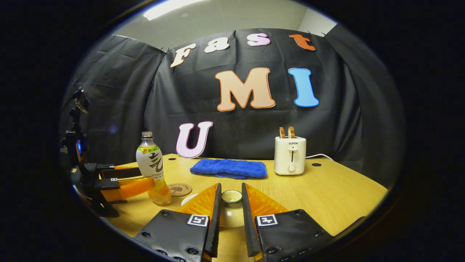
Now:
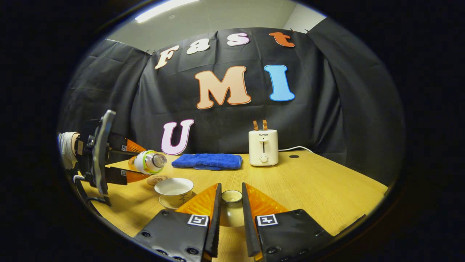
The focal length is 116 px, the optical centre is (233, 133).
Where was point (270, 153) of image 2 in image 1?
[298, 162]
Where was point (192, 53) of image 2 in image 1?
[211, 52]
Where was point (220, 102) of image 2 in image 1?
[242, 105]
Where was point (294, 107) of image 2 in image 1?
[318, 114]
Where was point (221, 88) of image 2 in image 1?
[244, 90]
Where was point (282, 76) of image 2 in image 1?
[307, 81]
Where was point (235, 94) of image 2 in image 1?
[259, 97]
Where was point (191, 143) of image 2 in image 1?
[209, 146]
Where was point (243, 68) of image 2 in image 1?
[267, 70]
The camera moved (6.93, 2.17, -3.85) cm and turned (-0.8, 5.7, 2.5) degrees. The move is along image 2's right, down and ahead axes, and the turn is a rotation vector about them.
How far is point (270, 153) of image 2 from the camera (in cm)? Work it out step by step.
Match in image 1: (298, 162)
Lens distortion: too large to triangulate
Depth ≈ 48.9 cm
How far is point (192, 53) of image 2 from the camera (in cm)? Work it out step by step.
Match in image 1: (211, 52)
Lens distortion: too large to triangulate
Depth ≈ 76.4 cm
